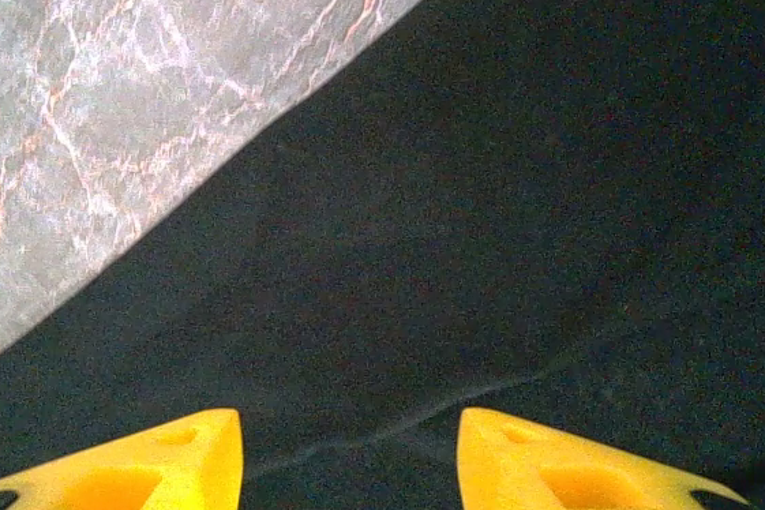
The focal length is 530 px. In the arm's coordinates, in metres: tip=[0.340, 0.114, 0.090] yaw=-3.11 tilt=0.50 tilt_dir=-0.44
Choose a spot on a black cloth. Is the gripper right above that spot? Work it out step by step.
Black cloth: pixel (513, 216)
Going straight down, the gripper lands at: (455, 303)
Error right in the picture ≈ 0.015 m
Error up in the picture ≈ 0.027 m
Picture right, in the arm's axes = (cos(yaw), sin(yaw)) = (cos(-3.11), sin(-3.11)) = (-1.000, -0.032)
Picture up, in the arm's axes = (-sin(yaw), cos(yaw)) = (0.032, -1.000)
Move = error right * picture right + error up * picture up = 0.015 * (-1.000, -0.032) + 0.027 * (0.032, -1.000) = (-0.014, -0.027) m
Target = tip + move = (0.340, 0.114) + (-0.014, -0.027) = (0.326, 0.087) m
Distance to move = sqrt((-0.014)^2 + (-0.027)^2) = 0.030 m
Lined up (within 0.02 m)? 0.030 >= 0.02, so no
